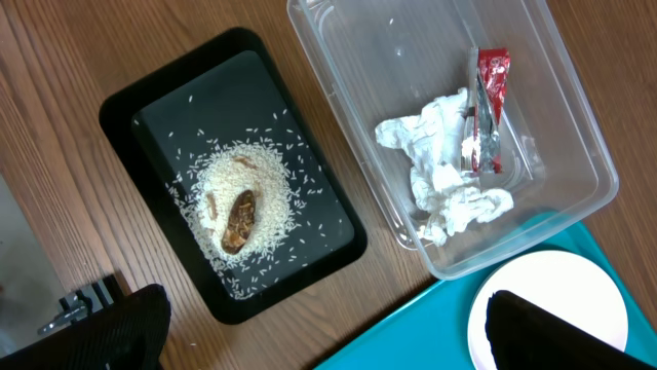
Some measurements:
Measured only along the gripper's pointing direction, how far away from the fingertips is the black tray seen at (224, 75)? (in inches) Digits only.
12.3
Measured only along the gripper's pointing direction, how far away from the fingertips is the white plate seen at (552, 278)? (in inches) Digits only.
9.2
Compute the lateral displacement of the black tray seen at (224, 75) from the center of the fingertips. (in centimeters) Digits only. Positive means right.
-11.7
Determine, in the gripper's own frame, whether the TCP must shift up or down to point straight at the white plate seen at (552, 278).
down
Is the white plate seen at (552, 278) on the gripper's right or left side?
right
